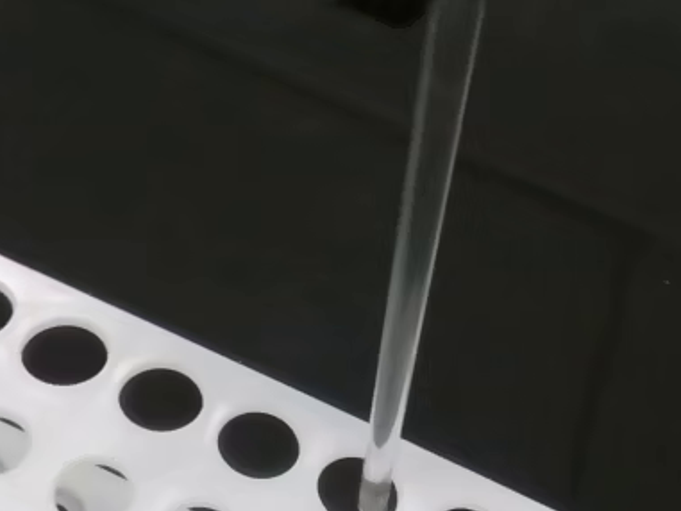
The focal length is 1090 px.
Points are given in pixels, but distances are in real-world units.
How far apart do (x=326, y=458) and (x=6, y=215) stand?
0.216 m

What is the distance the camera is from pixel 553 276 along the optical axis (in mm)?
490

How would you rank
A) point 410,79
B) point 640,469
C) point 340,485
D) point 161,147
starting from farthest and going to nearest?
point 410,79, point 161,147, point 640,469, point 340,485

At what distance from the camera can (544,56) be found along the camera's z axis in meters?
0.615

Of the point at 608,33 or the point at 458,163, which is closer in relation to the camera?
the point at 458,163

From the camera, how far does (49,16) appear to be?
1.767 feet

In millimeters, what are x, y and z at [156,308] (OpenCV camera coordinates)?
(-71, 20, 428)

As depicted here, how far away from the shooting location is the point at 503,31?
62.5 cm

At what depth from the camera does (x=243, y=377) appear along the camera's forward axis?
298 millimetres

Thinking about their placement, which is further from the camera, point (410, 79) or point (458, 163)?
point (410, 79)

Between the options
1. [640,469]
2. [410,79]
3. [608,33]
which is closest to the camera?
[640,469]

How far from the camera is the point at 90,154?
1.569 feet

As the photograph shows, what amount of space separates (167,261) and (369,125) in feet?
0.460

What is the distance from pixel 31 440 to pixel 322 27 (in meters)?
0.360

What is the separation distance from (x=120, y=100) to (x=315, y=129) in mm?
92

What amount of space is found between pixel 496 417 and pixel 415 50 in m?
0.240

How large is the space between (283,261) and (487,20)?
0.245 metres

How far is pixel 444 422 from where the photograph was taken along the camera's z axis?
0.420m

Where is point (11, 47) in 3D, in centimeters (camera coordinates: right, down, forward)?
(-15.4, -9.8, 51.6)

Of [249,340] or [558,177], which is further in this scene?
[558,177]

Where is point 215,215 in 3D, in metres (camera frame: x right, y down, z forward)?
(-0.054, -0.017, 0.470)

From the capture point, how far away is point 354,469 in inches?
11.52

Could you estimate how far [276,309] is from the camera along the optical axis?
0.440m
